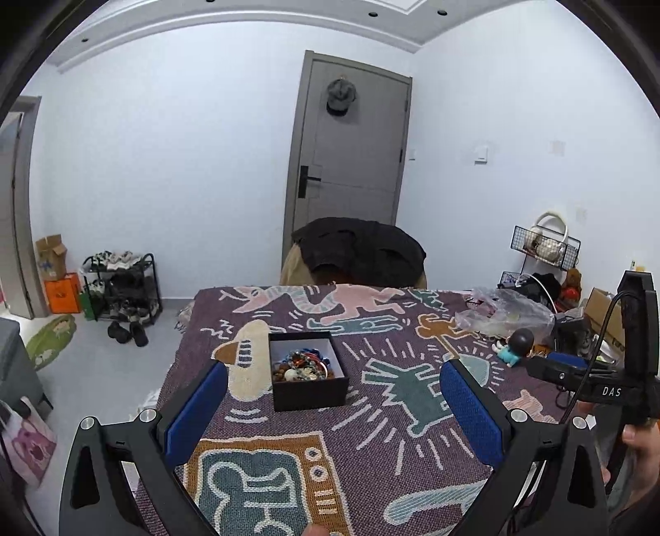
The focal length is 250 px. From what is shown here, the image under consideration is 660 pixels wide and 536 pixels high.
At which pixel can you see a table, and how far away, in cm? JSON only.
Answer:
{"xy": [371, 454], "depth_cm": 27.2}

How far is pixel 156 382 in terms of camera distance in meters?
1.114

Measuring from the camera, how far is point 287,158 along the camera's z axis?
1603 mm

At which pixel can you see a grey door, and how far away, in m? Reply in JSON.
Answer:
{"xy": [351, 165], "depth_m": 1.733}

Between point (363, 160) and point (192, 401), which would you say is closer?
point (192, 401)

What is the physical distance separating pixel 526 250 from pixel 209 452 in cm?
109.6

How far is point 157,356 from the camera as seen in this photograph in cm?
129.7

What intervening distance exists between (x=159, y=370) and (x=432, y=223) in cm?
194.5

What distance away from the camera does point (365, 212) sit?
1.921 m

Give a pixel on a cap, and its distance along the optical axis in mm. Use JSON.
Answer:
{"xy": [340, 96], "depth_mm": 1379}

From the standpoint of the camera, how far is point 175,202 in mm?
1490

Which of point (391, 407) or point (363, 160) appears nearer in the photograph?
point (391, 407)

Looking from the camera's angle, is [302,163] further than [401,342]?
Yes

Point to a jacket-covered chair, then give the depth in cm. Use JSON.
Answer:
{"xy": [359, 255], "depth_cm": 89.2}

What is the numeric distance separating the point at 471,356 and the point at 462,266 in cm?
94.5

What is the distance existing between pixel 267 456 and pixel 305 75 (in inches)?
80.05

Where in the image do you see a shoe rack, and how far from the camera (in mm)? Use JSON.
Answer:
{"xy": [121, 284], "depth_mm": 1395}

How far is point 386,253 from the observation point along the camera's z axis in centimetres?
88.8

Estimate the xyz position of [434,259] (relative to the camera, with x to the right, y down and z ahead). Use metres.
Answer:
(0.653, -0.175, 1.531)

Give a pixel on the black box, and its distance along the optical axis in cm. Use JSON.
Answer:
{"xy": [311, 395], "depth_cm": 32.3}

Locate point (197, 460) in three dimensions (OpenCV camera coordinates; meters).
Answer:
(-0.159, 0.205, 0.216)

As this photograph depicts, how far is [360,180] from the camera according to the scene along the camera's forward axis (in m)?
1.799

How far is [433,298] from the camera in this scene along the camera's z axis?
2.400ft
